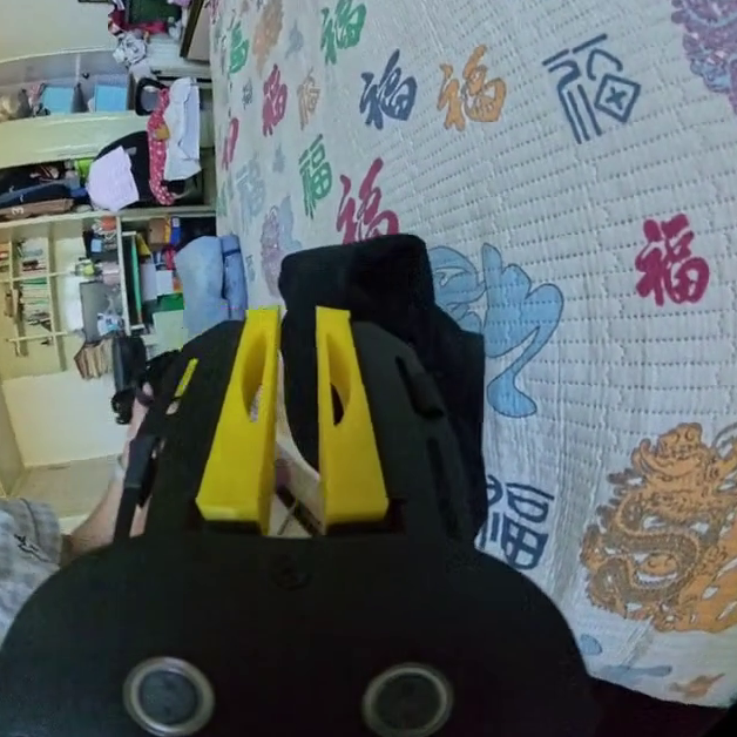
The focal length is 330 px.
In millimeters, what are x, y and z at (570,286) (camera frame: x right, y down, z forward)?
(109, -38, 157)

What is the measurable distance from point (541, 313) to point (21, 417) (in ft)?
9.666

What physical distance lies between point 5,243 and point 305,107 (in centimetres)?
246.2

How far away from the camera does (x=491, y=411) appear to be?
21.6cm

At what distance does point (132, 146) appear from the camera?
3.263 ft

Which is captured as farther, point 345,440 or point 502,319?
point 502,319

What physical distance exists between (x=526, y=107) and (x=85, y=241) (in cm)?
240.0

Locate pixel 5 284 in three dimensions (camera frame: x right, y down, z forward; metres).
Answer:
(-2.386, -0.462, 1.245)

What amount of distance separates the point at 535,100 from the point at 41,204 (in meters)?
2.268

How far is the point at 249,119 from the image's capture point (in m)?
0.439

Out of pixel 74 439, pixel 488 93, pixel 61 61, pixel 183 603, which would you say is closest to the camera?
pixel 183 603

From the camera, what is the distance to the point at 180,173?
2.894ft

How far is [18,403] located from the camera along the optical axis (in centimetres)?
149.1

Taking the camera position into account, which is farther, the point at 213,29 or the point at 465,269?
the point at 213,29

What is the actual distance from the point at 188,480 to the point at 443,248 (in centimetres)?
21.0

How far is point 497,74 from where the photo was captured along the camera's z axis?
0.140 meters

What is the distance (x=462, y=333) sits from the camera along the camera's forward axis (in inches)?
8.44

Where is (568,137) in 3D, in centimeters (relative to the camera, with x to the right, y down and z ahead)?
(11.1, -11.0, 12.9)

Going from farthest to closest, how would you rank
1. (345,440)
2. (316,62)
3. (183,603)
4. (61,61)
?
(61,61) > (316,62) > (345,440) > (183,603)

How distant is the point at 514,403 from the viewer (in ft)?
0.659

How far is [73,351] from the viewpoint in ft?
5.508

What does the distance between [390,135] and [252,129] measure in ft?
1.219
